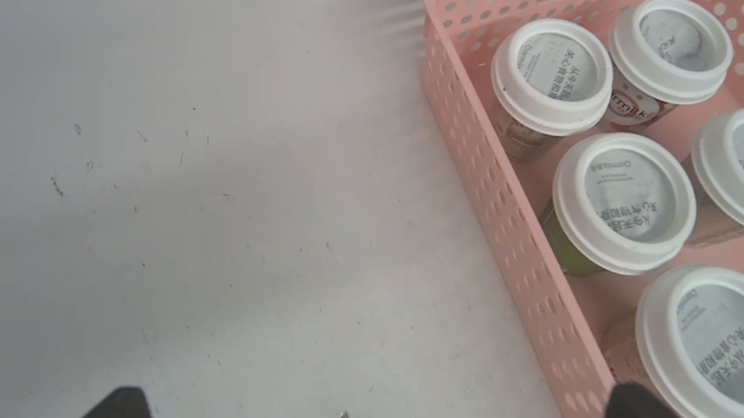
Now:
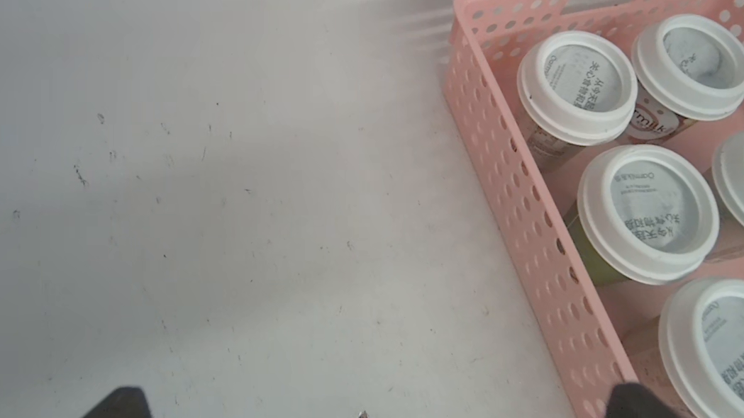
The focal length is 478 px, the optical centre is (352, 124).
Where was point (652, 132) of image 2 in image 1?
[634, 117]
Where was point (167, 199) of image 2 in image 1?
[145, 207]
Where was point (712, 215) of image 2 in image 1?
[689, 202]
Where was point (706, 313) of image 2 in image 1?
[683, 302]
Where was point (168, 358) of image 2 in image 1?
[149, 366]
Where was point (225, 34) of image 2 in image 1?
[202, 37]
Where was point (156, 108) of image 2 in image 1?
[134, 115]
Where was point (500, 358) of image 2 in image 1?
[481, 352]
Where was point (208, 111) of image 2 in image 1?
[186, 116]
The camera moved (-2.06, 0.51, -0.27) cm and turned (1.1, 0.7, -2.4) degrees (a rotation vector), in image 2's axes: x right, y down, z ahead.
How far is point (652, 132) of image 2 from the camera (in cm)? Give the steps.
In image 1: (634, 117)
Lens distortion: small
Without the rotation = (634, 117) rotated by (-1.1, -0.7, 2.4) degrees = (626, 138)
Parallax in x = 626 − 652 = -26 px
Pixels from centre = 626 − 352 = 274 px
Depth = (focal length × move right − pixels from centre × move ahead) / parallax = (478 × (-2.06) − 274 × (-0.27)) / (-26) = (-984.68 − (-73.98)) / (-26) = -910.7 / (-26) = 35.0 cm
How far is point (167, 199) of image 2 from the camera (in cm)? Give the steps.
In image 1: (145, 207)
Lens distortion: small
Without the rotation = (145, 207) rotated by (-1.1, -0.7, 2.4) degrees = (134, 208)
Parallax in x = 134 − 167 = -33 px
Pixels from centre = 134 − 352 = -218 px
Depth = (focal length × move right − pixels from centre × move ahead) / parallax = (478 × (-2.06) − (-218) × (-0.27)) / (-33) = (-984.68 − 58.86) / (-33) = -1043.54 / (-33) = 31.6 cm
